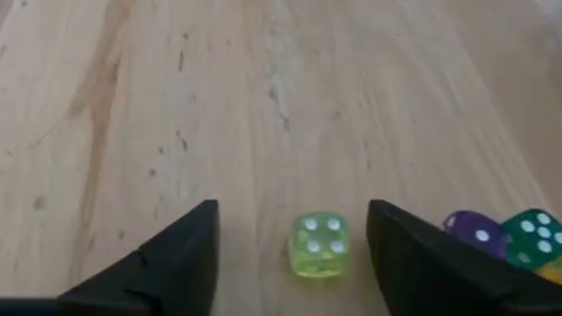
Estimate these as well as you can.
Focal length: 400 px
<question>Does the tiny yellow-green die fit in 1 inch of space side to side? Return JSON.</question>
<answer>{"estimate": true}</answer>
